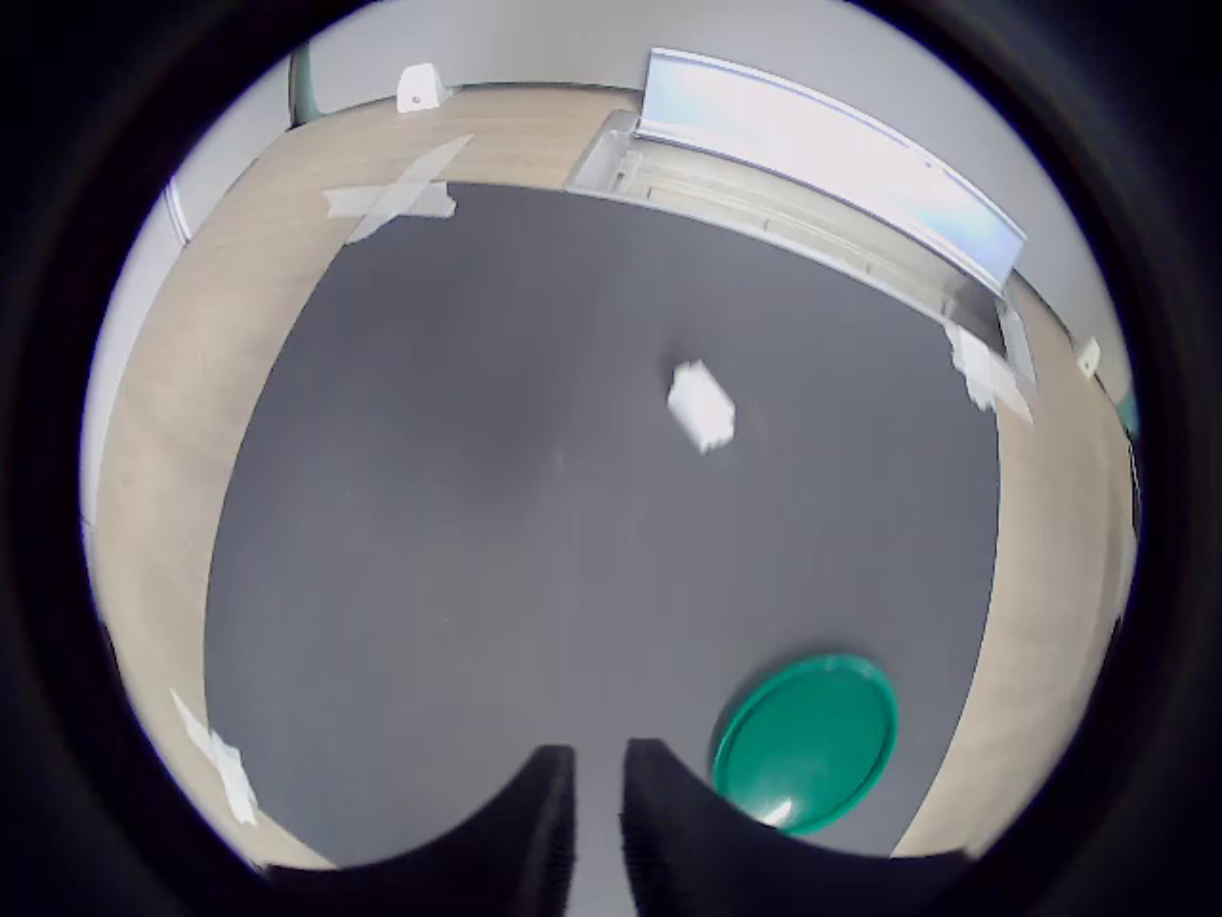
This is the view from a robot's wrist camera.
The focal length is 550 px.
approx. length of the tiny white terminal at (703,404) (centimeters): 3.3
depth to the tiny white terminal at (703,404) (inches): 7.7
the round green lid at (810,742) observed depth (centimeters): 17.7
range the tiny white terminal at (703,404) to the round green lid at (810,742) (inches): 5.7
